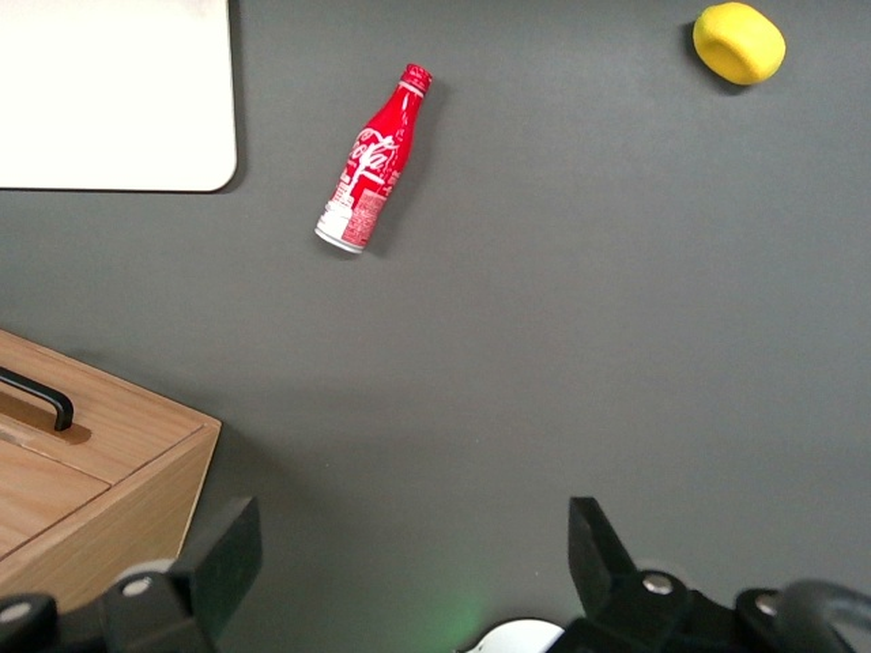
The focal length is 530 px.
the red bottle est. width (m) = 0.051
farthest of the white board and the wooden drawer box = white board
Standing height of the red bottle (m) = 0.051
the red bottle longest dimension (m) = 0.186
